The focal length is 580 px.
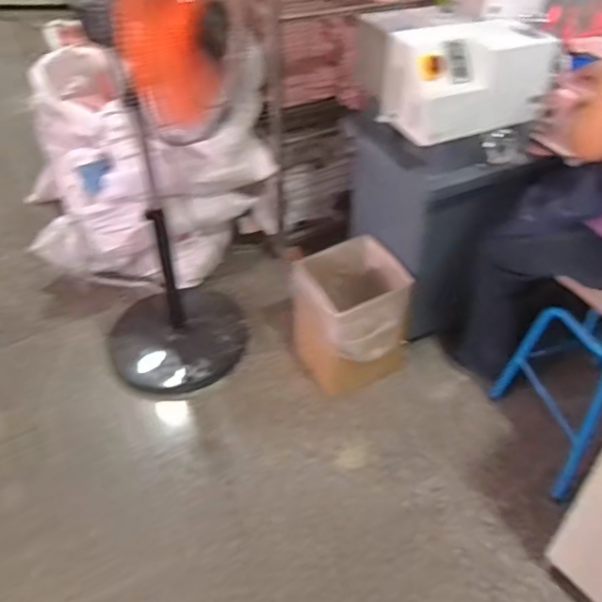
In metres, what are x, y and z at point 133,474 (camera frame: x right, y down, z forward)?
(-0.412, 0.426, 1.600)

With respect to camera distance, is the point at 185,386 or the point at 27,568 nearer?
the point at 27,568

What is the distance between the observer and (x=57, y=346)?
6.371ft

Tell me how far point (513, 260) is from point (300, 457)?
0.767 m

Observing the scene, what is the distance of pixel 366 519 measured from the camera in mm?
1505

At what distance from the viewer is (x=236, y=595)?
1.417 metres

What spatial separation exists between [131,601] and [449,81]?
137.4 cm

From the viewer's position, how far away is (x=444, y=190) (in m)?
1.485

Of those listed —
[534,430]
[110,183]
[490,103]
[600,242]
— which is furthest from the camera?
[110,183]

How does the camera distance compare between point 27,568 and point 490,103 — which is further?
point 27,568

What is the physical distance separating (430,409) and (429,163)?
0.711m

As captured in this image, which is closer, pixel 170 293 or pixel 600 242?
pixel 600 242

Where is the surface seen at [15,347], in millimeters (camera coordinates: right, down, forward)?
(-858, 126, 1943)

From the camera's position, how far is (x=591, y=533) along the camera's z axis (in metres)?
1.279

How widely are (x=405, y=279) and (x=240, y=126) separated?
694 millimetres

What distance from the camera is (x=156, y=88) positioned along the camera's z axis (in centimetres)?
130.5

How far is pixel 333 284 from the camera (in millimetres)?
1684

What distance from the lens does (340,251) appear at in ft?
5.523

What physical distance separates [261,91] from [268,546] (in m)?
1.249

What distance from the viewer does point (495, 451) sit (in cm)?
165.4

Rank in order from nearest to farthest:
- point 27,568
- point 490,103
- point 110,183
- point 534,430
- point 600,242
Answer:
point 600,242 < point 490,103 < point 27,568 < point 534,430 < point 110,183

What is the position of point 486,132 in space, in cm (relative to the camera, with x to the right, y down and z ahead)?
(46.8, -42.8, 139.3)

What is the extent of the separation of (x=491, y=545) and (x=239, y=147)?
4.342 ft
